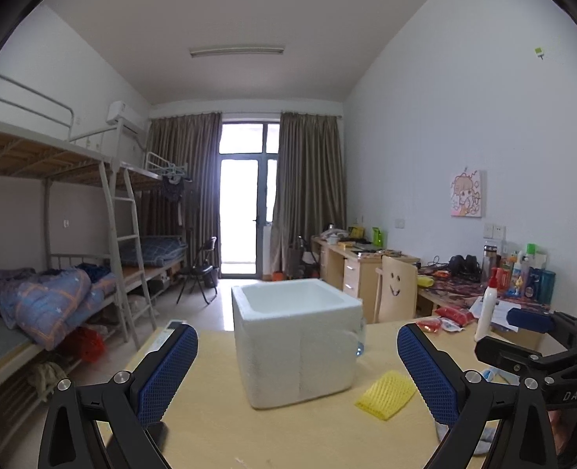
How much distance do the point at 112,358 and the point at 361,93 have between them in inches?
161.39

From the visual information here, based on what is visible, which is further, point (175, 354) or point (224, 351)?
point (224, 351)

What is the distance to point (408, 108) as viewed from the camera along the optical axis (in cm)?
184.5

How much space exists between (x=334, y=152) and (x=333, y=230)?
1.42 m

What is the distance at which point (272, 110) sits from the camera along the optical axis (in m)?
3.65

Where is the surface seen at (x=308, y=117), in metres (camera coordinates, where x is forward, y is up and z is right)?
(3.659, 1.945, 0.306)

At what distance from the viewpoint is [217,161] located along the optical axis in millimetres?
3595

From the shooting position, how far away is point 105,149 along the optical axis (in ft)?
7.77

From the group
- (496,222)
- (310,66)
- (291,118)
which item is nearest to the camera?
(496,222)

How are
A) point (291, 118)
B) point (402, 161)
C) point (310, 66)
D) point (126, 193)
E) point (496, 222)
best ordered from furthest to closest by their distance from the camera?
point (291, 118), point (126, 193), point (310, 66), point (402, 161), point (496, 222)

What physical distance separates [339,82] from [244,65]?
4.677 ft

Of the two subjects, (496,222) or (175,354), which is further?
(496,222)

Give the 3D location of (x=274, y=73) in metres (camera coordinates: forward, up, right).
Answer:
(2.944, 2.334, -0.223)

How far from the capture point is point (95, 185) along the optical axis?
86.76 inches

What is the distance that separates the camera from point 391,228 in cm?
231.2

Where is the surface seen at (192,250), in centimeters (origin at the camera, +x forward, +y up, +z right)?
(353.5, -22.3, -148.0)

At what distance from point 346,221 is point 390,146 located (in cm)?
161.6

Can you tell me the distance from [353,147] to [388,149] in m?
1.11

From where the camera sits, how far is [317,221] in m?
3.74

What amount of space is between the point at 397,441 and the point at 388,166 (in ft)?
8.28

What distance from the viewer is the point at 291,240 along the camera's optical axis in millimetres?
3669

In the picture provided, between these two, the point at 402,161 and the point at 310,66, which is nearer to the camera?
the point at 402,161

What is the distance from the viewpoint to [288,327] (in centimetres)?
29.4
